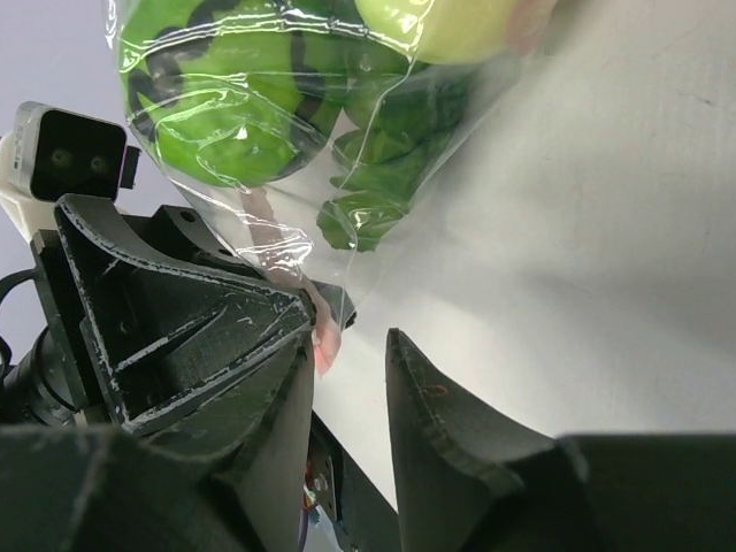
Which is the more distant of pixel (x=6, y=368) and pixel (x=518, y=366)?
Pixel (x=6, y=368)

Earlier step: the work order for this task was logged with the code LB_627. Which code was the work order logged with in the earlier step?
LB_627

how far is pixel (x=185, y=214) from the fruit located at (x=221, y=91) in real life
About 0.129 m

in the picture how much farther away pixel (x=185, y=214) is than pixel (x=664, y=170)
About 0.133 m

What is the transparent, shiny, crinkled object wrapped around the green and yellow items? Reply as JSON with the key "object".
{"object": "plastic bag"}

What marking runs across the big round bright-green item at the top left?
dark stripes

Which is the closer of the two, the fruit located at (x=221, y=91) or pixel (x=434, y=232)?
The fruit located at (x=221, y=91)

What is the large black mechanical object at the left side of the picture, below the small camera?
a robot gripper

